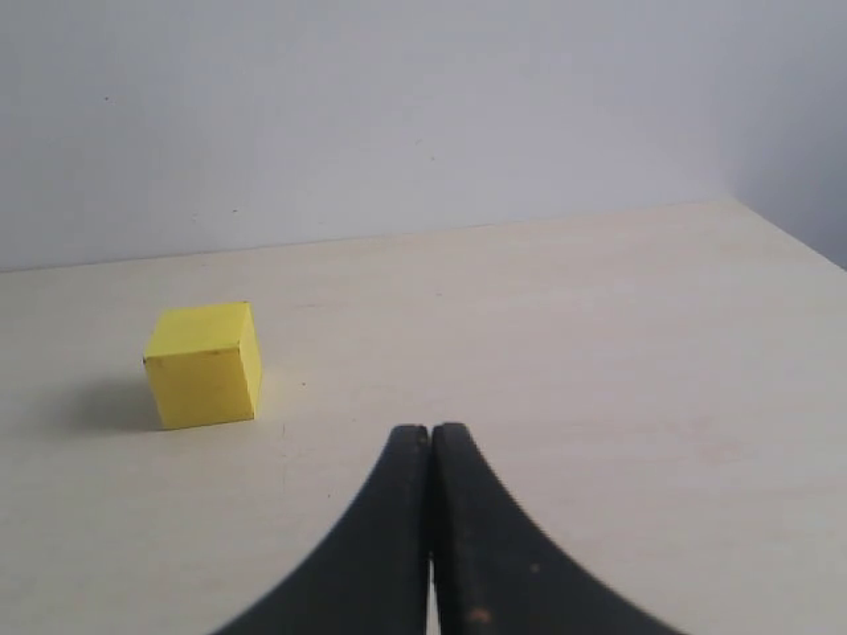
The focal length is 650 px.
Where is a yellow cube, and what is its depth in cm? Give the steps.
Pixel: (204, 363)
Edges: (195, 307), (209, 424)
Size in the image = sqrt((209 - 195)^2 + (424 - 307)^2) = 118 px
Real size ≈ 7.3 cm
Distance from the camera = focal length * real size / size in the image = 650 * 7.3 / 118 = 40.2 cm
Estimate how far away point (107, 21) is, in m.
0.499
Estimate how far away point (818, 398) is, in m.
0.386
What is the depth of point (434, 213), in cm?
61.5
